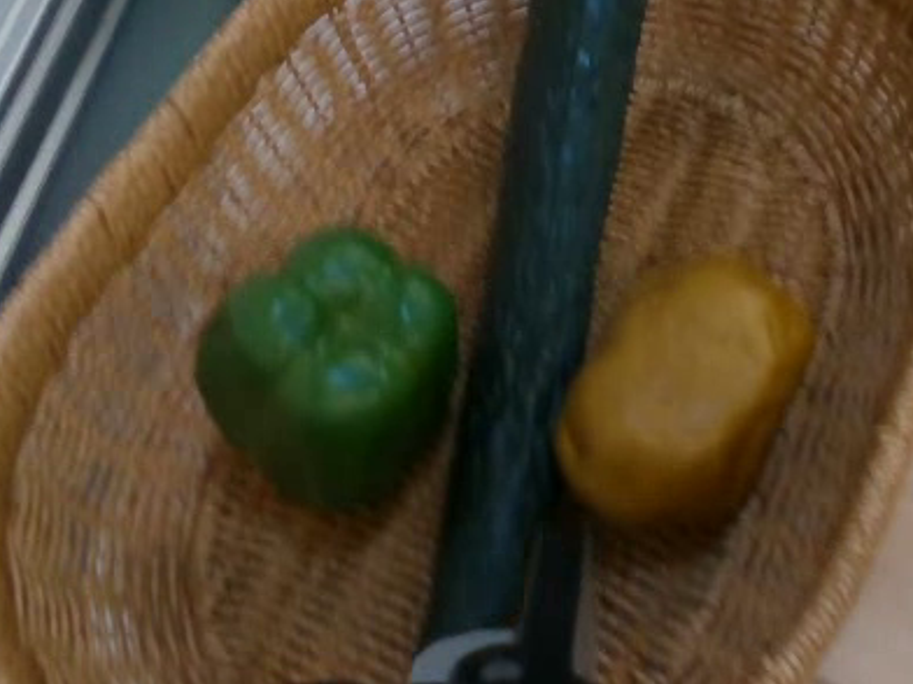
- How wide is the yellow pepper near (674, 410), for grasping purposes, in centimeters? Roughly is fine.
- 6 centimeters
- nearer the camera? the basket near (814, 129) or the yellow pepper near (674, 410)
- The yellow pepper
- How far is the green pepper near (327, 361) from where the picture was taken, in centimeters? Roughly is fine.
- 39 centimeters
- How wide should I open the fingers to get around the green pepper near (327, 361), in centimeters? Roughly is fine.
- 7 centimeters
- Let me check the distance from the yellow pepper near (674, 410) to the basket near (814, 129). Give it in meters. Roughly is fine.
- 0.16 meters
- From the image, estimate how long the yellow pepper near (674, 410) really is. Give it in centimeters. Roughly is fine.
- 9 centimeters
